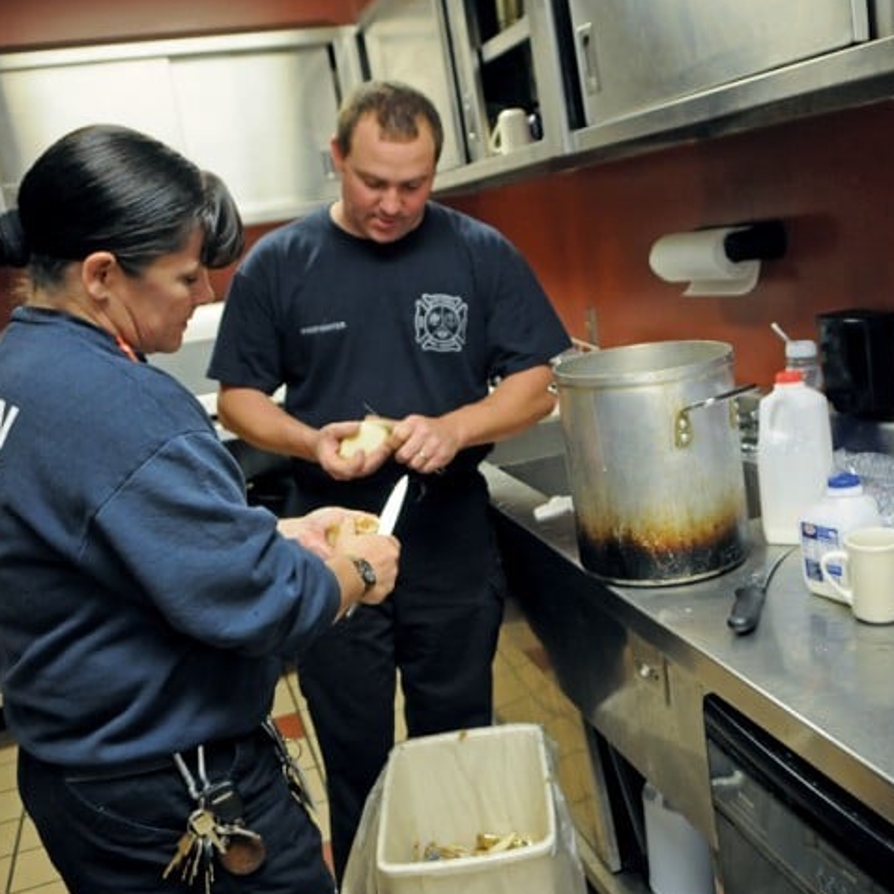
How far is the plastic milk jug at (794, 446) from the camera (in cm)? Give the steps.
Endpoints: (791, 369), (791, 546)
Actual span ≈ 28.1 cm
Span in the image = 546 - 369 = 177 px
Focal length ≈ 990 px
Distance from the camera = focal length * actual span / span in the image = 990 * 28.1 / 177 = 157.2 cm
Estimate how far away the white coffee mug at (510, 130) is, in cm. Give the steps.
Endpoints: (507, 108), (507, 154)
Actual span ≈ 10.7 cm
Span in the image = 154 - 108 = 46 px
Distance from the camera = focal length * actual span / span in the image = 990 * 10.7 / 46 = 230.3 cm
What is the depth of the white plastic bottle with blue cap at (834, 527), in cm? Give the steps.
Endpoints: (857, 474), (812, 593)
Actual span ≈ 17.5 cm
Span in the image = sqrt((857 - 812)^2 + (593 - 474)^2) = 127 px
Distance from the camera = focal length * actual span / span in the image = 990 * 17.5 / 127 = 136.4 cm
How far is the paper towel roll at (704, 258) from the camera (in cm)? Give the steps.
Endpoints: (648, 262), (761, 262)
Actual span ≈ 25.3 cm
Span in the image = 761 - 648 = 113 px
Distance from the camera = focal length * actual span / span in the image = 990 * 25.3 / 113 = 221.7 cm
